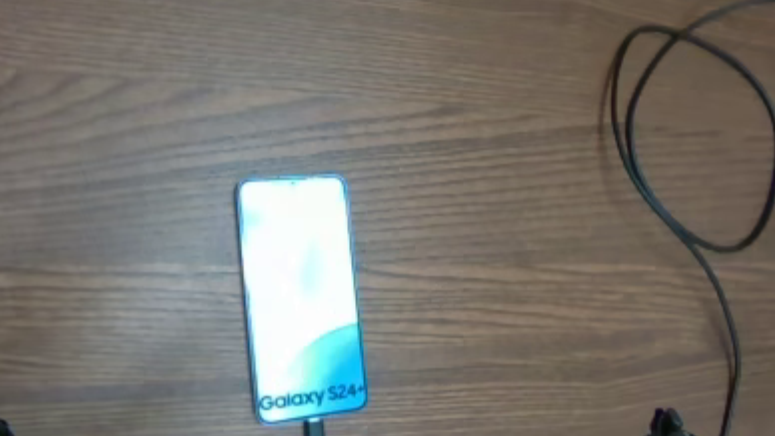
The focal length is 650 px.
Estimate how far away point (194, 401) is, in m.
0.406
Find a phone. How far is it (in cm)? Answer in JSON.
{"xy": [292, 207], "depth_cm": 43.3}
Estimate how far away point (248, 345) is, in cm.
41.9
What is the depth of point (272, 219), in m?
0.429
